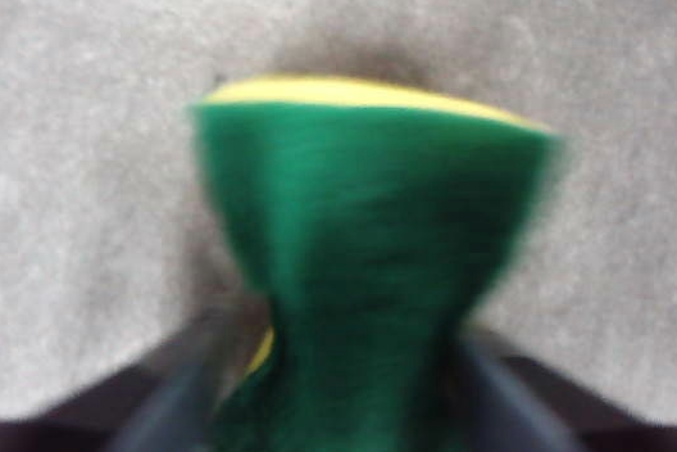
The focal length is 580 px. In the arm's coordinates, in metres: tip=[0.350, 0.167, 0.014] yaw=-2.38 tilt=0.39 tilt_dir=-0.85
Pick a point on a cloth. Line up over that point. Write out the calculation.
Cloth: pixel (371, 280)
Going straight down, the gripper lands at: (334, 309)
Gap right in the image ≈ 0.007 m
Gap up in the image ≈ 0.010 m
Image right, in the arm's axes = (cos(yaw), sin(yaw)) = (cos(-2.38), sin(-2.38)) = (-0.724, -0.690)
Image up, in the arm's axes = (-sin(yaw), cos(yaw)) = (0.690, -0.724)
Move = gap right · image right + gap up · image up = 0.007 · (-0.724, -0.690) + 0.010 · (0.690, -0.724) = (0.002, -0.012) m
New position = tip + move = (0.350, 0.167) + (0.002, -0.012) = (0.352, 0.155) m
Distance to move = √(0.002² + (-0.012)²) = 0.012 m
Lined up already (within 0.02 m)? 0.012 < 0.02, so yes
